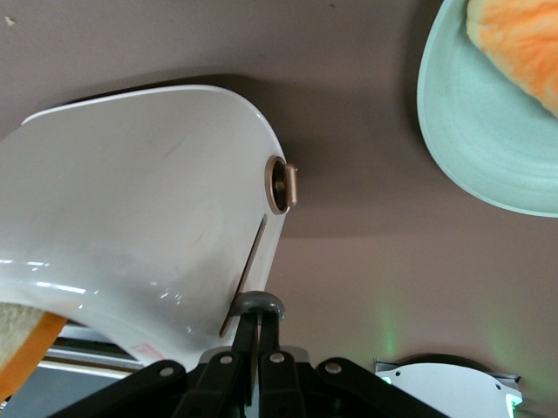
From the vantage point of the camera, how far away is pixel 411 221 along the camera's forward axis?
0.936 ft

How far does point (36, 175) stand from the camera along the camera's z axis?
0.591 feet

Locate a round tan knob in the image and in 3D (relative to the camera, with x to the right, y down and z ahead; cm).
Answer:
[281,185], at (-0.1, -1.6, 22.3)

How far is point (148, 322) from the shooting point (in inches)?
5.36

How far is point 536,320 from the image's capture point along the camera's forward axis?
34.9cm

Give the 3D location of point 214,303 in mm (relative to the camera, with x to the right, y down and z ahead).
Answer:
(-31, 43, 154)

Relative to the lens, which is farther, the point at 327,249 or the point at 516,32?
the point at 327,249

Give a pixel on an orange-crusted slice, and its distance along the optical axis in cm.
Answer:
(524, 43), 14.7 cm

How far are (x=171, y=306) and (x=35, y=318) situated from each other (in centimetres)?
7.7

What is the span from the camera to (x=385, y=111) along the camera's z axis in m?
0.22

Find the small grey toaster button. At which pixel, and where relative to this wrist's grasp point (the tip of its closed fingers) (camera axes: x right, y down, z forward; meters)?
(258,303), offset (-0.002, -0.010, 0.001)

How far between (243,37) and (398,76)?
3.81 inches

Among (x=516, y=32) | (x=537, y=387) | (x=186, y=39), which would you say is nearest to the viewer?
(x=516, y=32)

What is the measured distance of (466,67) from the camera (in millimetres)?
187

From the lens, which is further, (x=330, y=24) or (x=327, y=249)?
(x=327, y=249)

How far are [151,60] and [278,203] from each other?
0.431ft

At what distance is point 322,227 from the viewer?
31.4 centimetres

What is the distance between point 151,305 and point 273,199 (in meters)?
0.10

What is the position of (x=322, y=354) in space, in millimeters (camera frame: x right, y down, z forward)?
(62, 230, 530)

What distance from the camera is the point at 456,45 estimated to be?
0.18 metres
